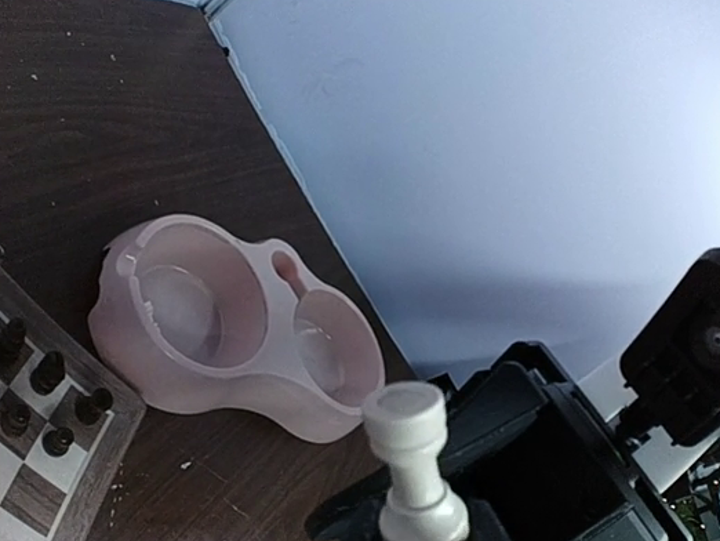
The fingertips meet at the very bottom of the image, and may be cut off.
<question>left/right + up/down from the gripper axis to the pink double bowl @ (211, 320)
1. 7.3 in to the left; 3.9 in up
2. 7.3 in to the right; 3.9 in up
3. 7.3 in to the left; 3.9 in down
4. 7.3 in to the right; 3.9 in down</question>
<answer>3.</answer>
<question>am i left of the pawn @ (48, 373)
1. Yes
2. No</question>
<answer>2.</answer>
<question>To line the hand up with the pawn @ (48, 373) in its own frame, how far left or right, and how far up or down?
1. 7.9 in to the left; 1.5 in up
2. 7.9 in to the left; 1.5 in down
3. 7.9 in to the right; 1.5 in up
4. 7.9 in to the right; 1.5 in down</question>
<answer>2.</answer>
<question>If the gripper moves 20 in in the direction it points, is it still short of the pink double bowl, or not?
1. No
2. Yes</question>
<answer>1.</answer>
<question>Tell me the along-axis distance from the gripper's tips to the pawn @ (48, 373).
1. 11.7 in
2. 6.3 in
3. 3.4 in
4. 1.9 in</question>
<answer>3.</answer>
